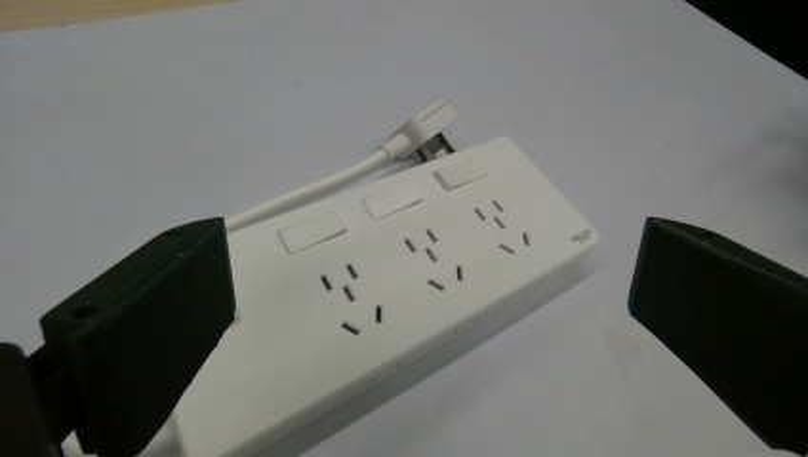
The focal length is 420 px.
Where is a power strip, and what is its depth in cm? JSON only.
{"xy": [374, 271], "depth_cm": 18.8}
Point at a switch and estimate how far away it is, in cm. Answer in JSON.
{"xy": [324, 227], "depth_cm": 19.6}
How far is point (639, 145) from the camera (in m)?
0.31
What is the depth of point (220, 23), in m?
0.30
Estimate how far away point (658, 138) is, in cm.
32.1
